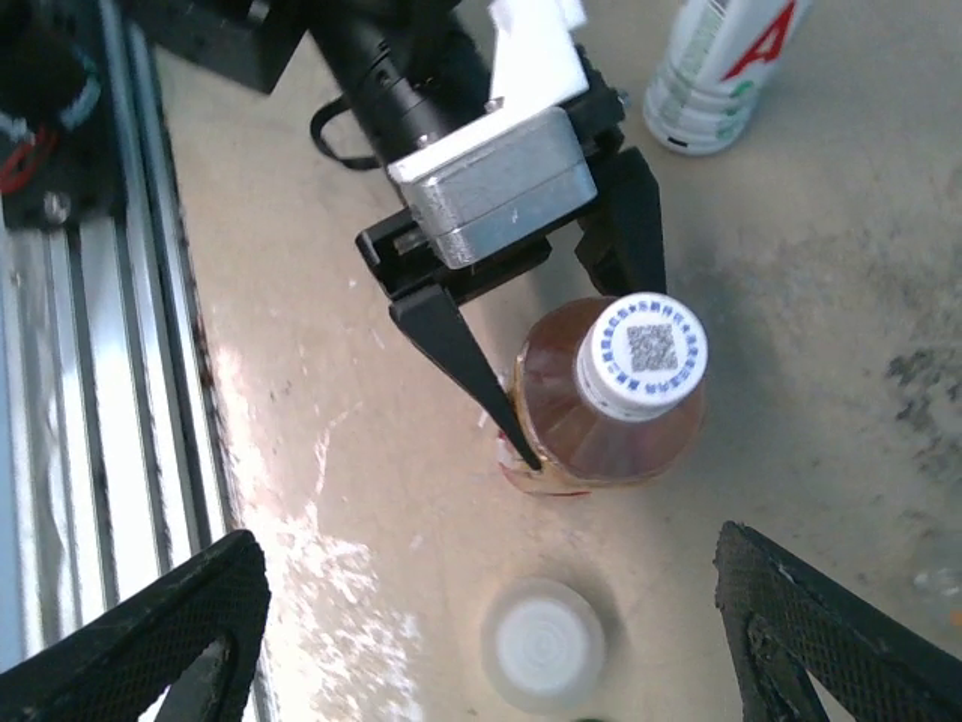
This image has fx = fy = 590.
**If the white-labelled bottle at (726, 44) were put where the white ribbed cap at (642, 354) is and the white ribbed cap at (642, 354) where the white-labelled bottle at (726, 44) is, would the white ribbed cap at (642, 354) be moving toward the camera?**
no

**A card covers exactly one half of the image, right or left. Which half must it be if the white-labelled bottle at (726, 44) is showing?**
left

